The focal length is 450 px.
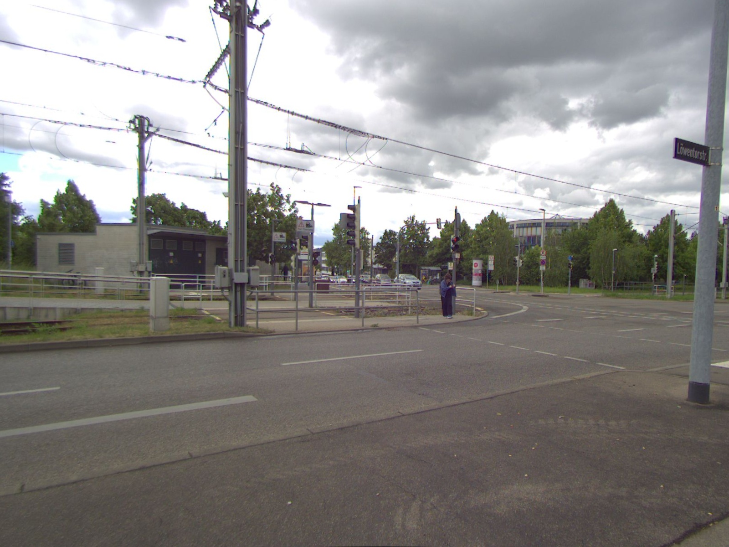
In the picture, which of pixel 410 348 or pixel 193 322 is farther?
pixel 193 322

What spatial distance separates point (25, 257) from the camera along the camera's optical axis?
34.6m

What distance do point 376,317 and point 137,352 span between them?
7.59 metres

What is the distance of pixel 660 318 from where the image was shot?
1586 cm

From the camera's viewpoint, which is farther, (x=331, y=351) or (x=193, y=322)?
(x=193, y=322)

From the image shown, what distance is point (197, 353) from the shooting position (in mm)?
7979

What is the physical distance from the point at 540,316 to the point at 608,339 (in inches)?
237

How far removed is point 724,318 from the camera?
16.5 meters

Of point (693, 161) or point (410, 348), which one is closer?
point (693, 161)

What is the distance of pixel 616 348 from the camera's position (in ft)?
29.7

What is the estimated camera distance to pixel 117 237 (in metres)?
27.7

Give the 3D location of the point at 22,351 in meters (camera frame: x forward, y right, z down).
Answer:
(7.91, -5.87, 1.29)

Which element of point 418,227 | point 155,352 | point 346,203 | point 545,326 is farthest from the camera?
point 418,227

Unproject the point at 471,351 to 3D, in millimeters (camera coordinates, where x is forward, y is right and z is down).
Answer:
(8490, 2056, 1429)

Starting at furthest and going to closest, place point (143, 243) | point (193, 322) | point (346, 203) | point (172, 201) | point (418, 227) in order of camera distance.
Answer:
point (418, 227)
point (172, 201)
point (143, 243)
point (346, 203)
point (193, 322)

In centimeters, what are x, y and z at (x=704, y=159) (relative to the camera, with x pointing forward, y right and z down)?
(480, 372, -120)

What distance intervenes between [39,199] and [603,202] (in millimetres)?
69725

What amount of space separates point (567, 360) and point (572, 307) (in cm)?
1437

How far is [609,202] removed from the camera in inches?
2591

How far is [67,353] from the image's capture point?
25.5 ft

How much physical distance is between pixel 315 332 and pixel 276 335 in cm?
95

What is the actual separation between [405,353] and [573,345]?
392 cm

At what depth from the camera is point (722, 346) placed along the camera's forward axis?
956cm
